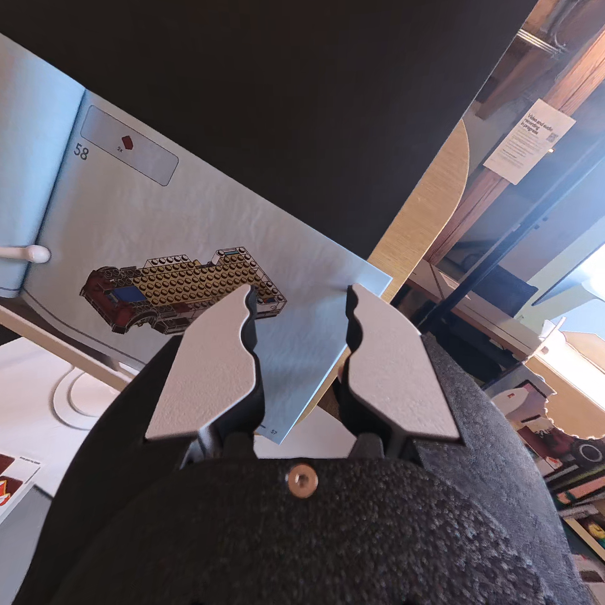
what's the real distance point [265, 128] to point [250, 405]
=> 135 millimetres
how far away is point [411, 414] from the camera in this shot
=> 66 millimetres
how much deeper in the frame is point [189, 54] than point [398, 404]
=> 57 millimetres
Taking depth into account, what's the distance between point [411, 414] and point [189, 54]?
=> 183 millimetres
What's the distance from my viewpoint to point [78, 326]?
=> 151 millimetres
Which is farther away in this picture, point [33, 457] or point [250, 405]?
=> point [33, 457]
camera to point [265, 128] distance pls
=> 132 millimetres
